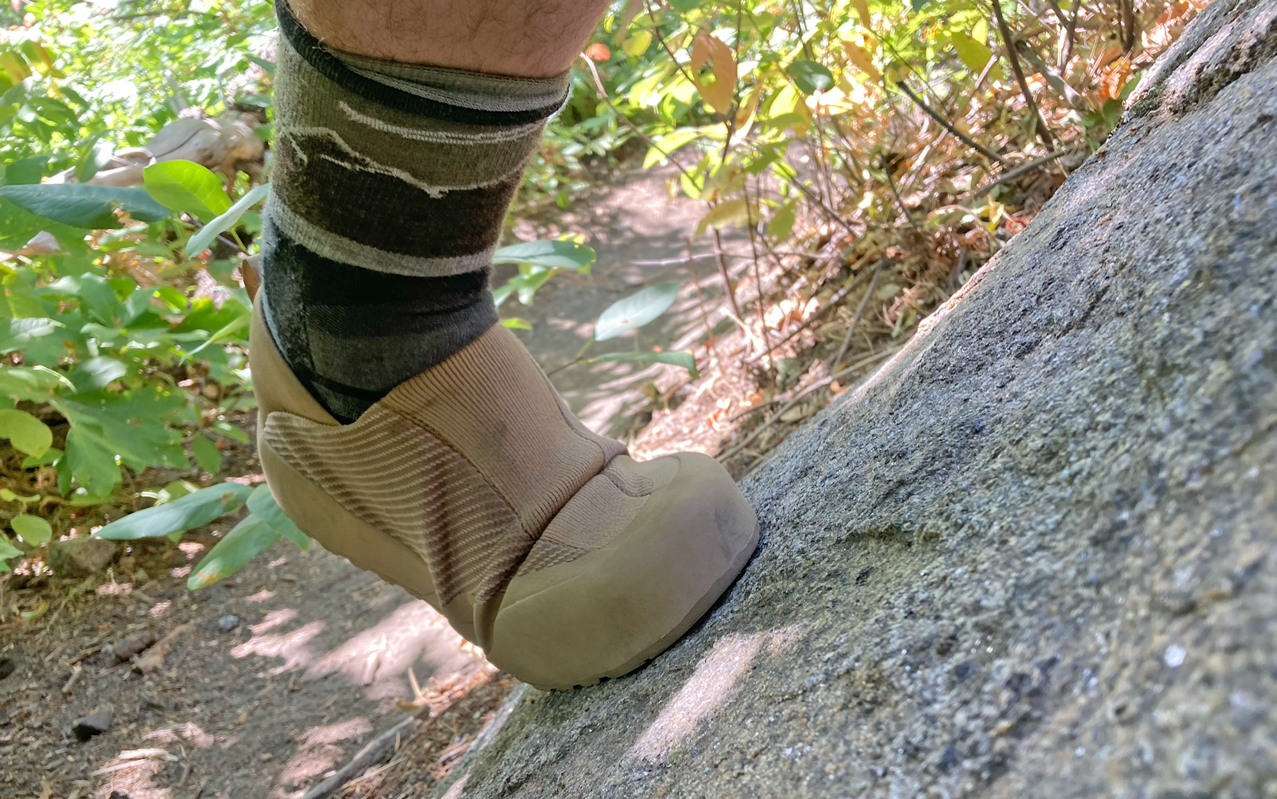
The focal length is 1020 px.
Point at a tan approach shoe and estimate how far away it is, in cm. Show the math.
Pixel: (507, 510)
Edges: (258, 407), (717, 595)
Size in pixels = sqrt((717 - 258)**2 + (595 - 407)**2) = 496 px
Physical size ~ 21.8 cm
Depth = focal length * physical size / size in pixels = 1020 * 21.8 / 496 = 44.8 cm
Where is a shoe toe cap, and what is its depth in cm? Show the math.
Pixel: (629, 583)
Edges: (507, 670), (744, 501)
Size in pixels = sqrt((744 - 507)**2 + (670 - 501)**2) = 291 px
Physical size ~ 12.0 cm
Depth = focal length * physical size / size in pixels = 1020 * 12.0 / 291 = 42.1 cm
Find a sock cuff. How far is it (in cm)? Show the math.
Pixel: (462, 83)
Edges: (329, 50), (564, 98)
Size in pixels = sqrt((564 - 329)**2 + (98 - 50)**2) = 240 px
Physical size ~ 8.8 cm
Depth = focal length * physical size / size in pixels = 1020 * 8.8 / 240 = 37.4 cm
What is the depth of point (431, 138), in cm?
38.1
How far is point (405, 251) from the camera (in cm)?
41.9
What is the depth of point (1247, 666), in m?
0.221
